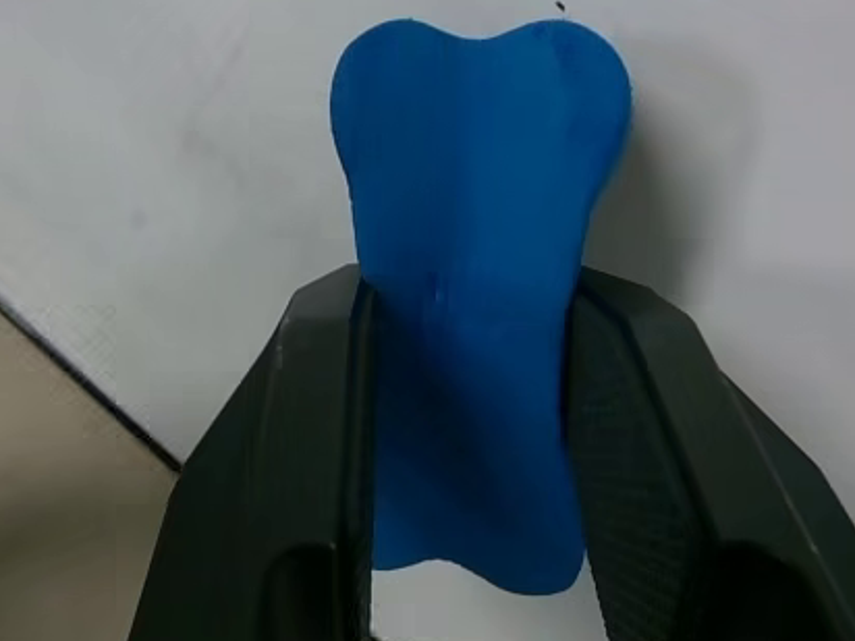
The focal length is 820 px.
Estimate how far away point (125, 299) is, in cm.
16.7
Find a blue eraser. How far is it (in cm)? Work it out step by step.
Pixel: (476, 144)
Edges: (480, 40), (480, 573)
Apparent size = 573 - 40 = 533 px
Real size ≈ 5.9 cm
Distance = focal length · real size / apparent size = 820 · 5.9 / 533 = 9.1 cm
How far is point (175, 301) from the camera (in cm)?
16.0
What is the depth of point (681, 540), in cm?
6.1
